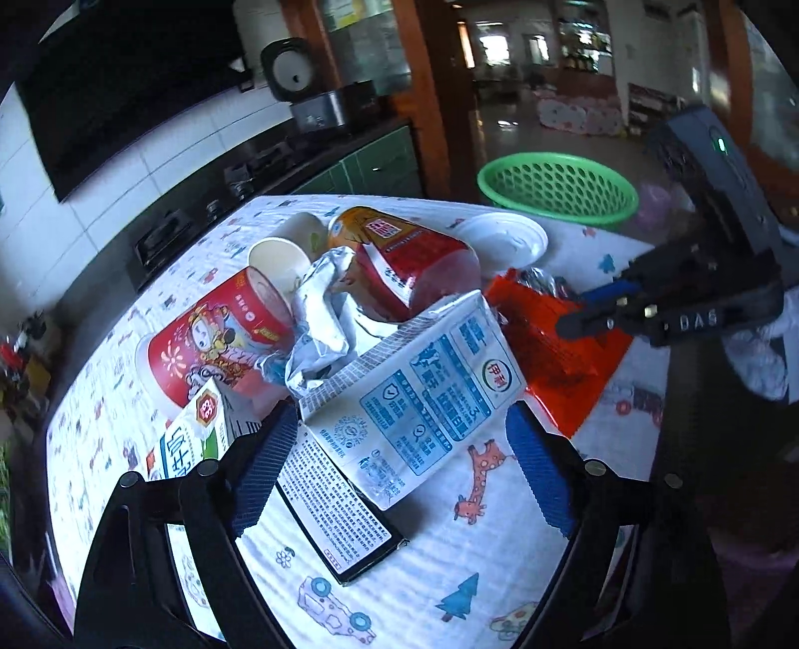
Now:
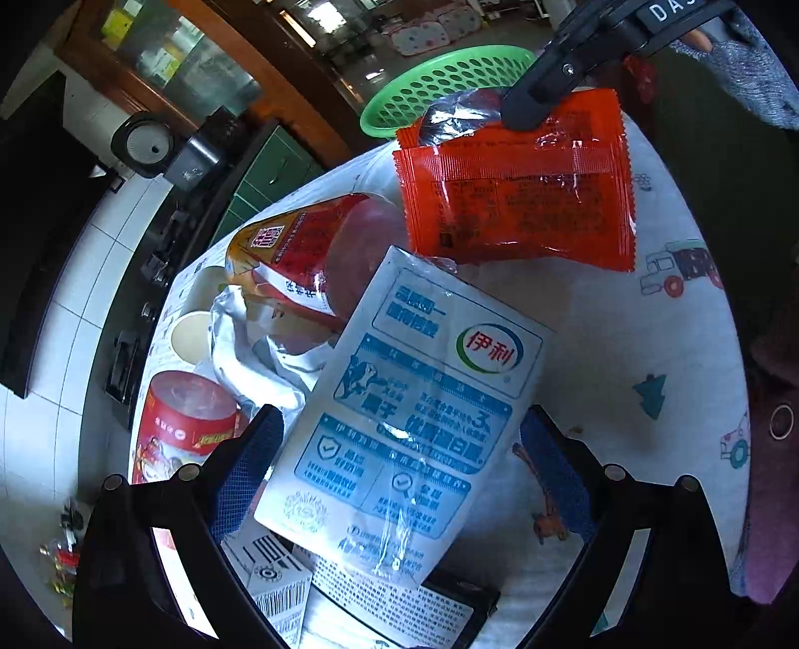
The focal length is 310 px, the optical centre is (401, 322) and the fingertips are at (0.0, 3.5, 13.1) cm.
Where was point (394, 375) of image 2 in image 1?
[446, 365]
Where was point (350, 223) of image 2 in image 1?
[448, 258]
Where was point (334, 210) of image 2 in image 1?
[444, 244]
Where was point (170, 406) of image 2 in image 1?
[256, 294]
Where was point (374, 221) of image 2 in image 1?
[460, 264]
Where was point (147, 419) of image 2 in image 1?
[226, 291]
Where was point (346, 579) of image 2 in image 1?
[307, 480]
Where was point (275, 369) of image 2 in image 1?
[339, 318]
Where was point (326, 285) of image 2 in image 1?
[414, 287]
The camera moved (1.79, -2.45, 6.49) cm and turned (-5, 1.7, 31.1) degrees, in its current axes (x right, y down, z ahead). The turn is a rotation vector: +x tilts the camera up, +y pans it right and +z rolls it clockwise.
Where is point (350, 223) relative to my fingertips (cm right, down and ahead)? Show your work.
In image 1: (448, 258)
Lens distortion: small
Corrected for the turn = (448, 258) rotated by (5, -1.7, -31.1) degrees = (392, 218)
Disparity in x = 392 - 350 = 42 px
Pixels from centre = 392 - 401 = -9 px
Depth = (focal length * move right - pixels from centre * move ahead) / disparity = (310 * 1.79 - (-9) * 6.49) / 42 = (554.9 - (-58.41)) / 42 = 613.31 / 42 = 14.6 cm
Right of the camera ≈ -2.5 cm
Down from the camera ≈ -4.9 cm
Offset = (right, down, depth) - fingertips = (-2.5, -4.9, 14.6) - (0.0, 3.5, 13.1) = (-2.5, -8.4, 1.5) cm
Is that point where the fingertips would close? no
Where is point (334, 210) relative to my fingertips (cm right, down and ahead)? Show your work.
In image 1: (444, 244)
Lens distortion: small
Corrected for the turn = (444, 244) rotated by (5, -1.7, -31.1) degrees = (381, 207)
Disparity in x = 381 - 334 = 47 px
Pixels from centre = 381 - 401 = -20 px
Depth = (focal length * move right - pixels from centre * move ahead) / disparity = (310 * 1.79 - (-20) * 6.49) / 47 = (554.9 - (-129.8)) / 47 = 684.7 / 47 = 14.6 cm
Right of the camera ≈ -3.4 cm
Down from the camera ≈ -5.6 cm
Offset = (right, down, depth) - fingertips = (-3.4, -5.6, 14.6) - (0.0, 3.5, 13.1) = (-3.4, -9.1, 1.5) cm
Is that point where the fingertips would close? no
